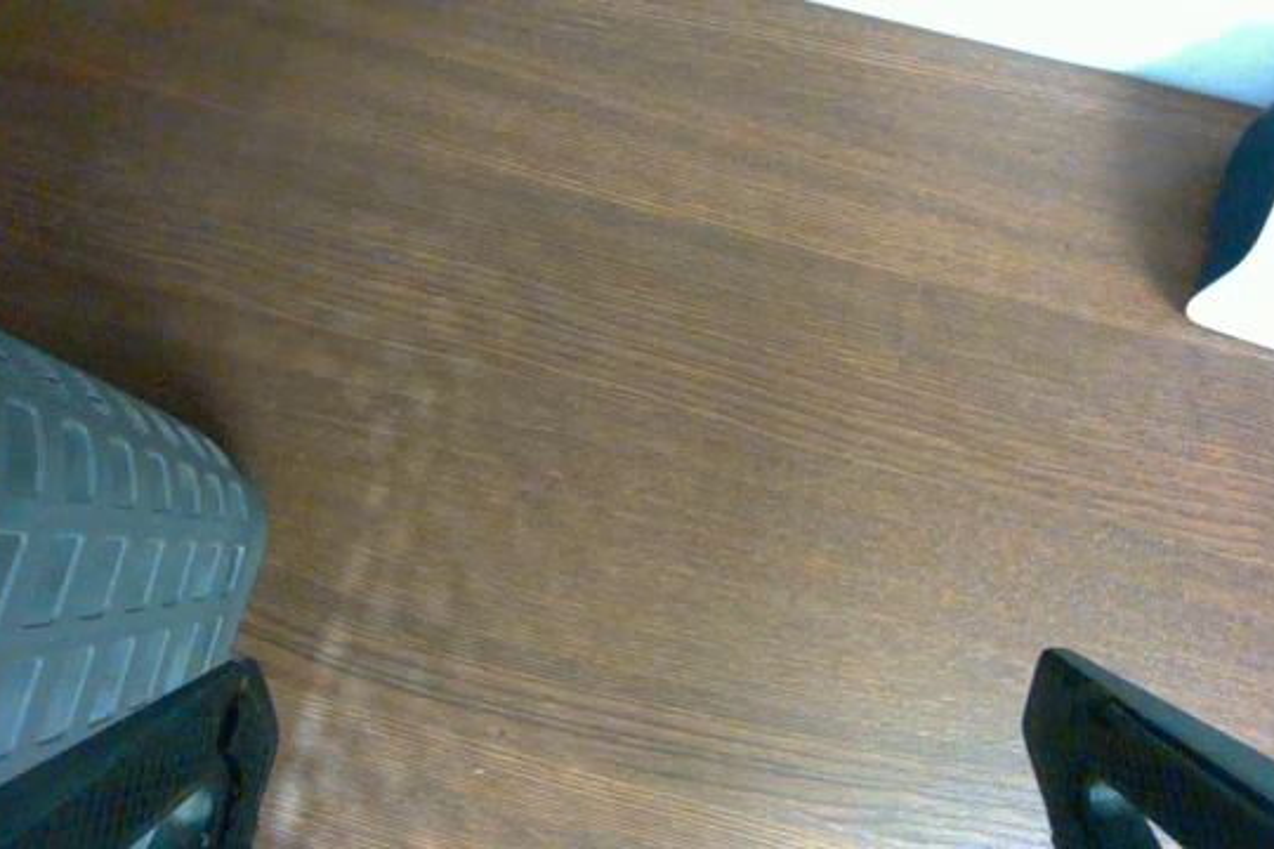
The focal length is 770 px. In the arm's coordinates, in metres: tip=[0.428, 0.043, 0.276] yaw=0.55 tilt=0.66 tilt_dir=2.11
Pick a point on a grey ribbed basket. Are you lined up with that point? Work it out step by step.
Grey ribbed basket: pixel (83, 515)
Going straight down, the gripper lands at: (647, 612)
Offset right in the image ≈ -0.167 m
Offset up in the image ≈ 0.032 m
Image right, in the arm's axes = (cos(yaw), sin(yaw)) = (cos(0.55), sin(0.55)) = (0.853, 0.523)
Image up, in the arm's axes = (-sin(yaw), cos(yaw)) = (-0.523, 0.853)
Move = offset right × image right + offset up × image up = -0.167 × (0.853, 0.523) + 0.032 × (-0.523, 0.853) = (-0.159, -0.060) m
Target = tip + move = (0.428, 0.043) + (-0.159, -0.060) = (0.269, -0.017) m
Distance to move = √((-0.159)² + (-0.060)²) = 0.170 m
Lined up (within 0.02 m)? 0.170 ≥ 0.02, so no
